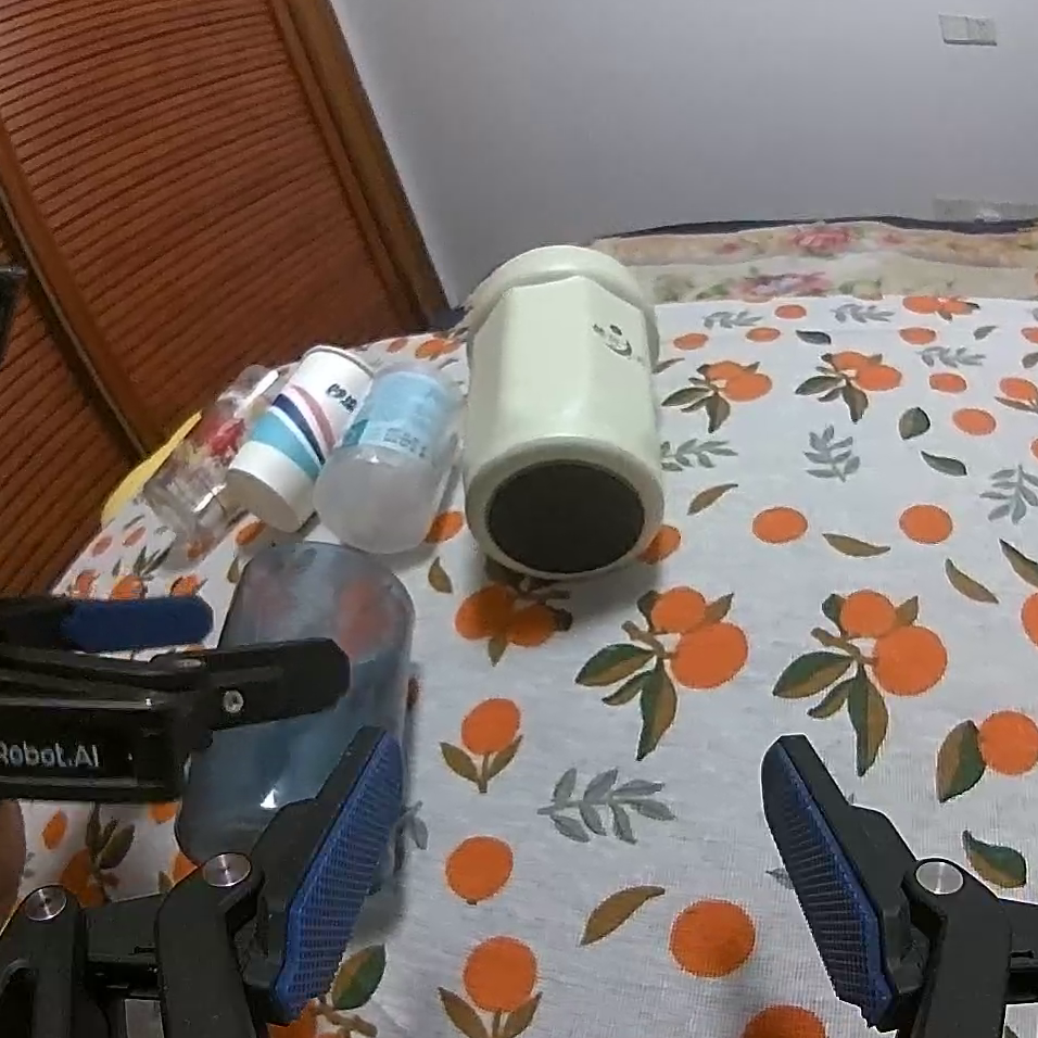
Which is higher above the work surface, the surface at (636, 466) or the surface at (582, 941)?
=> The surface at (636, 466).
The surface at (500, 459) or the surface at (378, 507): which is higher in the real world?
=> The surface at (500, 459).
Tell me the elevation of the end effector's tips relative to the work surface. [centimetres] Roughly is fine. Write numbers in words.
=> Six centimetres.
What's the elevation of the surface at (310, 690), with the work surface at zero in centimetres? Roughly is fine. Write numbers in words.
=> Seven centimetres.
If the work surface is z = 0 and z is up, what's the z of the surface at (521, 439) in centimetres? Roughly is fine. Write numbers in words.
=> Seven centimetres.
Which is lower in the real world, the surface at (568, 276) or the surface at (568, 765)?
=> The surface at (568, 765).
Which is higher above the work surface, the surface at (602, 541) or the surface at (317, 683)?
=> The surface at (317, 683).
